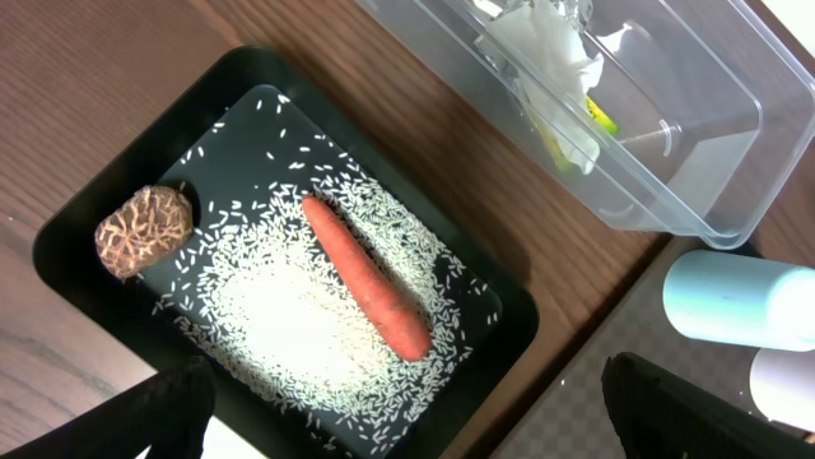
- Is the black tray at 115,301 less than 0.4 meters from the gripper's fingertips?
A) Yes B) No
- A)
